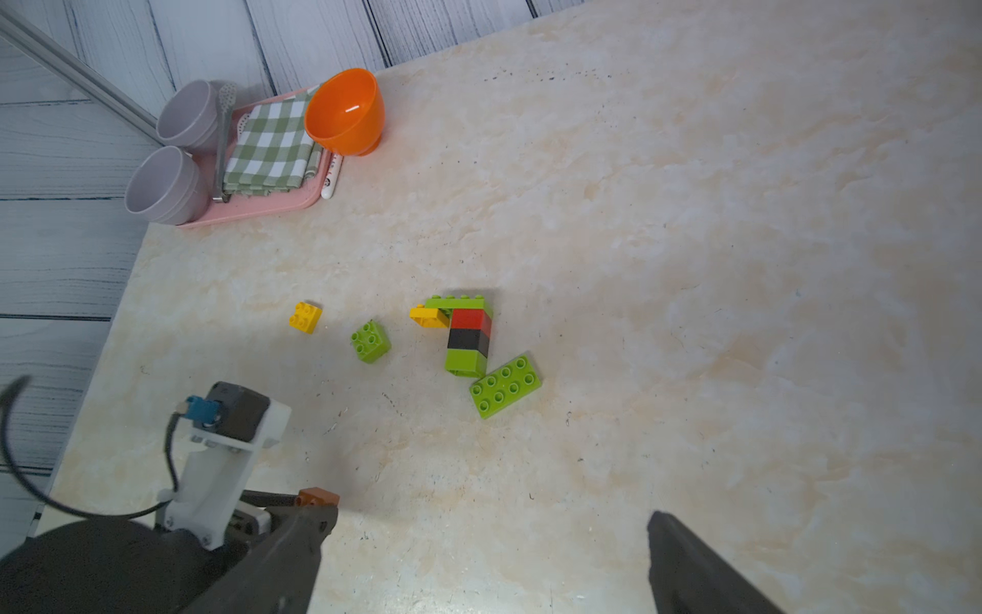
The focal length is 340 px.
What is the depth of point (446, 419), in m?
0.340
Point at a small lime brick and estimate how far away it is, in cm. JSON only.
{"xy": [371, 342], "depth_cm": 36.7}
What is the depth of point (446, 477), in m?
0.324
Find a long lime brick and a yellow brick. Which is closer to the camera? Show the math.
Long lime brick: pixel (505, 387), depth: about 32.2 cm
Yellow brick: pixel (306, 316), depth: about 42.0 cm
Compare the depths: 32.2 < 42.0
Closer: long lime brick
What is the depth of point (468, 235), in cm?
39.6
